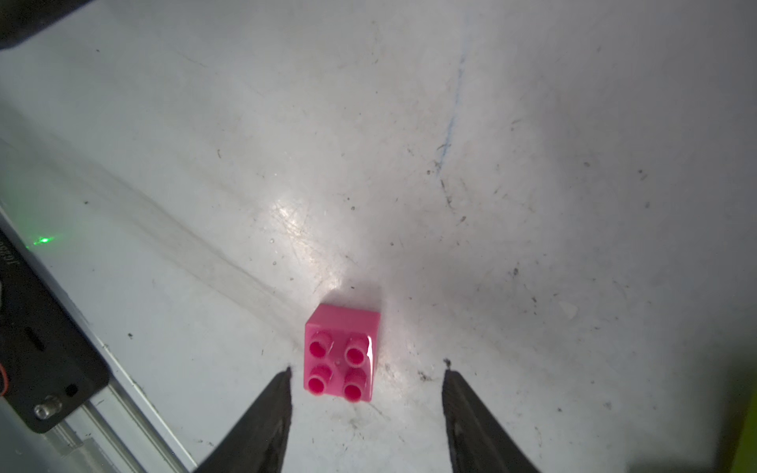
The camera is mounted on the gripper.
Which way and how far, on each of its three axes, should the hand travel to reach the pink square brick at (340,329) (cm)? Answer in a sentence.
Reaching the pink square brick at (340,329) means the fingers travel 1.4 cm left, 0.4 cm up and 2.3 cm forward.
